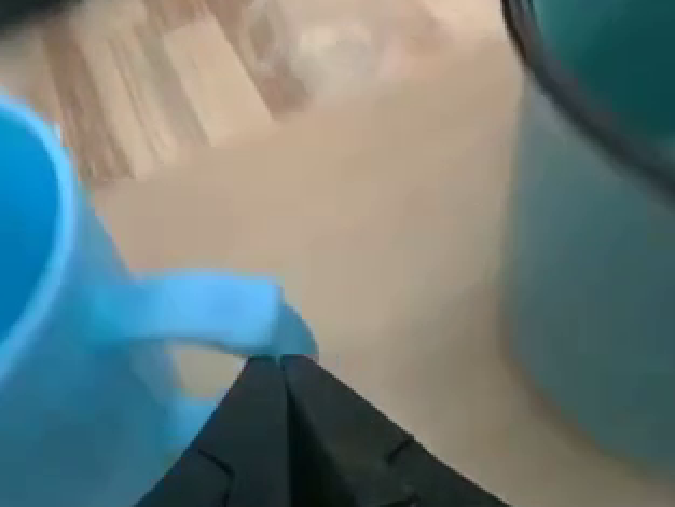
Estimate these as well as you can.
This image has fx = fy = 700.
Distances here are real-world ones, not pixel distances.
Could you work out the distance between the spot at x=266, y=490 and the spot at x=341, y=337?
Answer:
approximately 5.1 in
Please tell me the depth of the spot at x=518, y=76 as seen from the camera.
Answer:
approximately 9.4 in
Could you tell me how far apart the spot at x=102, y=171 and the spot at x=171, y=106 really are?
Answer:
approximately 2.7 in
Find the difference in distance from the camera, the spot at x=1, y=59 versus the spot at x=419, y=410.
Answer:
approximately 13.8 in
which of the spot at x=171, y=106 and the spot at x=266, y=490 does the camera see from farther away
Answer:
the spot at x=171, y=106
